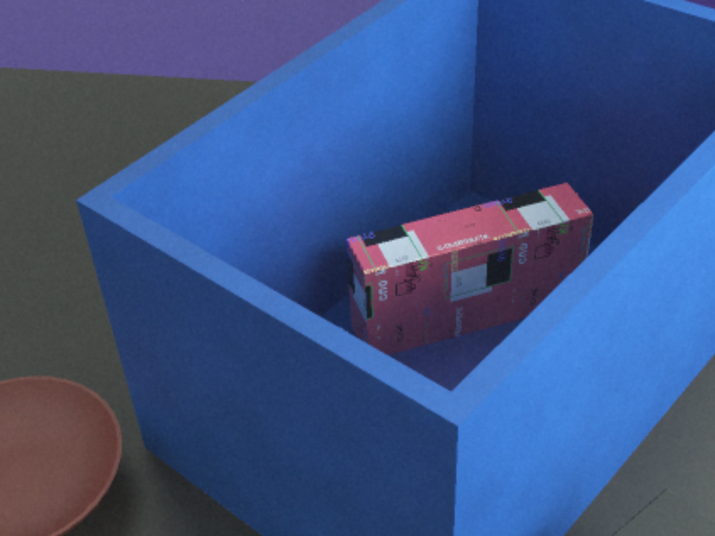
[INFO] deeper of point (448, 484) and the bowl at (10, 467): The bowl at (10, 467).
[INFO] estimated depth of the box at (465, 268): 754 mm.
[INFO] sensor-to-point (398, 82) distance: 768 mm.
